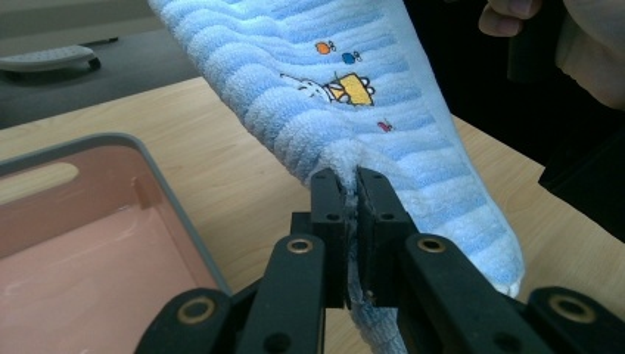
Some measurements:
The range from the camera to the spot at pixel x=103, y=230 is three hundred five millimetres.
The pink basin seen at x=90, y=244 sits two hundred ninety-four millimetres from the camera.
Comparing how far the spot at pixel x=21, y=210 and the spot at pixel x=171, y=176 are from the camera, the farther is the spot at pixel x=171, y=176.
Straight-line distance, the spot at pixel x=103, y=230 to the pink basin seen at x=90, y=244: sixteen millimetres.
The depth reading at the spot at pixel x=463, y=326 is forty-nine millimetres.
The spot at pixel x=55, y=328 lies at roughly two hundred forty-three millimetres from the camera.
